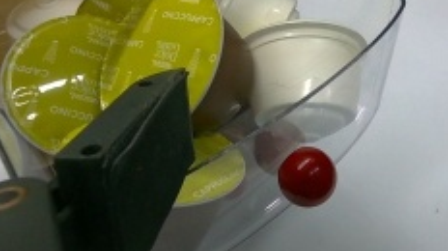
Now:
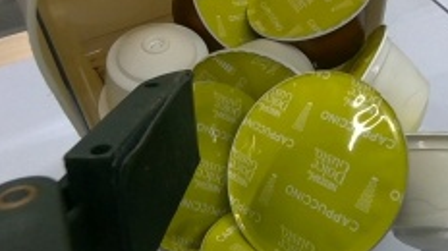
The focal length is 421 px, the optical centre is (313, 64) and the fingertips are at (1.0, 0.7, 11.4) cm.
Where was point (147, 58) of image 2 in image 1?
[40, 13]
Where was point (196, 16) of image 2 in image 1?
out of view
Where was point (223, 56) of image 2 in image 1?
out of view
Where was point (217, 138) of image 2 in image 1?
[92, 58]
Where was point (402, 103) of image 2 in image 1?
[265, 13]
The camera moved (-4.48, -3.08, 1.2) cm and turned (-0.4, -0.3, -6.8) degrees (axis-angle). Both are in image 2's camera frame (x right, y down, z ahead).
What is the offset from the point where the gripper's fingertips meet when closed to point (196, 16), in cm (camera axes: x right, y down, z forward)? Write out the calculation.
Same point in image 1: out of view, so can't triangulate
Depth ≈ 16.5 cm
Right of the camera = (x − centre x) × depth / focal length = (196 − 313) × 16.5 / 421 = -4.6 cm
Down from the camera = (y − centre y) × depth / focal length = (16 − 64) × 16.5 / 421 = -1.9 cm
From the fingertips = (right, down, depth) − fingertips = (-4.6, -1.9, 16.5) − (1.0, 0.7, 11.4) = (-5.6, -2.6, 5.1) cm
Between the fingers? no
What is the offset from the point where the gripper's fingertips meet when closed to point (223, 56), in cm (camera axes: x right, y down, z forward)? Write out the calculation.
Same point in image 1: out of view, so can't triangulate
Depth ≈ 14.0 cm
Right of the camera = (x − centre x) × depth / focal length = (223 − 313) × 14.0 / 421 = -3.0 cm
Down from the camera = (y − centre y) × depth / focal length = (56 − 64) × 14.0 / 421 = -0.3 cm
From the fingertips = (right, down, depth) − fingertips = (-3.0, -0.3, 14.0) − (1.0, 0.7, 11.4) = (-4.0, -1.0, 2.6) cm
Between the fingers? no
